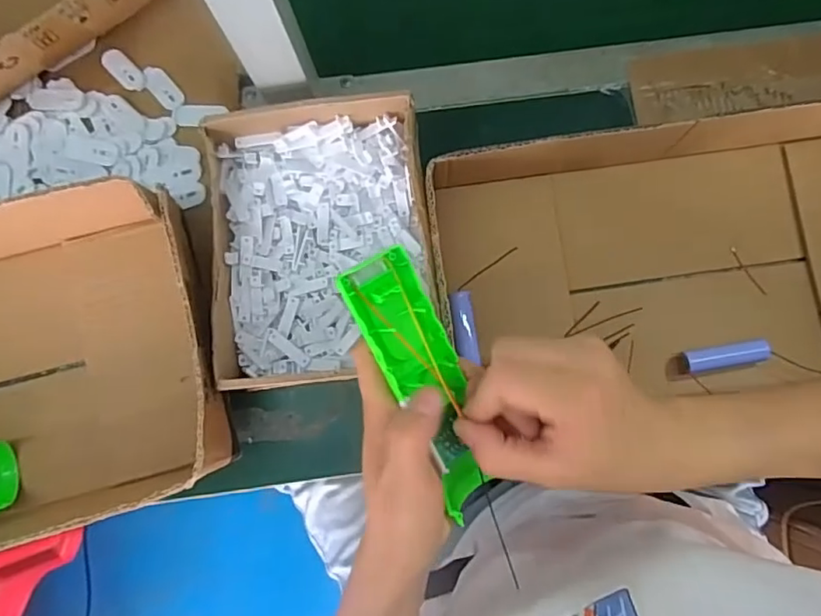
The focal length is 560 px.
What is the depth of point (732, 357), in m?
0.438
